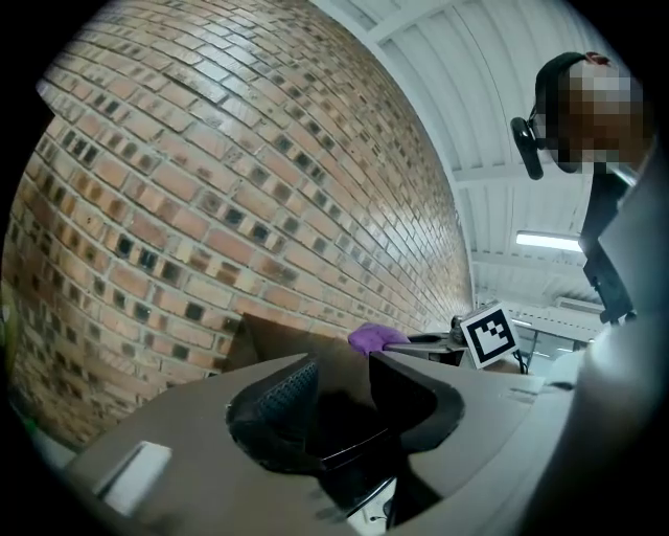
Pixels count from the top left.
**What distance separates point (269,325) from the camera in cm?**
35.9 centimetres

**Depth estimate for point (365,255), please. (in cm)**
60.1 centimetres

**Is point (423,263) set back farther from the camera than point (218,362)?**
Yes

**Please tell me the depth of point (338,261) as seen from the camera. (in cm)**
52.6 centimetres

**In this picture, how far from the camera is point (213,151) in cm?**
25.9 centimetres

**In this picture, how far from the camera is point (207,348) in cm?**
31.0 centimetres

